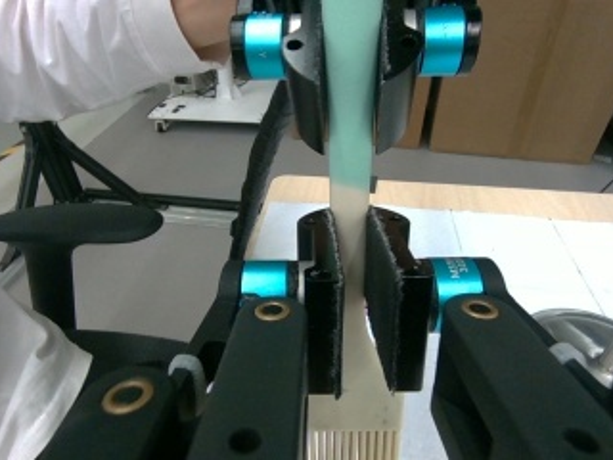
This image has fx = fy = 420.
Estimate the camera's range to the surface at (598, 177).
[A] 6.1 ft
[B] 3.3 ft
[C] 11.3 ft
[A]
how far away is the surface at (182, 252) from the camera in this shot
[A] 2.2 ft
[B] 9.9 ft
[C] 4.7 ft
[C]
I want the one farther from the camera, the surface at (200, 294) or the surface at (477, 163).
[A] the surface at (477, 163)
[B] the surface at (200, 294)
[A]
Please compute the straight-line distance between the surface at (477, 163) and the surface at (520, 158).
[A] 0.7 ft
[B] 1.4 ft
[A]
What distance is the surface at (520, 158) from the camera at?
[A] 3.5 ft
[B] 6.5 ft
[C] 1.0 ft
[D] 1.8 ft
[B]
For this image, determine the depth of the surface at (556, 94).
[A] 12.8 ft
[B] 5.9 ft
[B]
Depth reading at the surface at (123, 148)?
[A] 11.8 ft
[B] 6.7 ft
[B]
